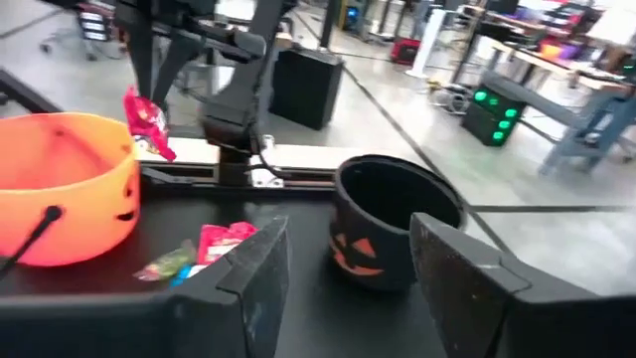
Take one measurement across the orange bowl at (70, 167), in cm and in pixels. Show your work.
Actual size ≈ 19.3 cm
Edges: (69, 113), (69, 263)
Size in pixels = 263 - 113 = 150 px
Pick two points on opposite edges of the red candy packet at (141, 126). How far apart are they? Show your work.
Actual size ≈ 3.2 cm
Edges: (129, 130), (164, 120)
Size in pixels = √((164 - 129)² + (130 - 120)²) = 36 px
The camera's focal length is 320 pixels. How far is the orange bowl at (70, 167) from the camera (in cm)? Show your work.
Depth = focal length × actual size / size in pixels = 320 × 19.3 / 150 = 41.2 cm
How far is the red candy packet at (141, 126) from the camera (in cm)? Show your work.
Depth = focal length × actual size / size in pixels = 320 × 3.2 / 36 = 28.4 cm
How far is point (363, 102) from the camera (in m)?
3.495
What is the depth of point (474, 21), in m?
3.513
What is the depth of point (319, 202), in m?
0.590
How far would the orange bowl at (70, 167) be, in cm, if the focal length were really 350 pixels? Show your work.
Depth = focal length × actual size / size in pixels = 350 × 19.3 / 150 = 45.0 cm
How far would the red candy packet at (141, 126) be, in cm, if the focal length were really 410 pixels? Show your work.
Depth = focal length × actual size / size in pixels = 410 × 3.2 / 36 = 36.4 cm
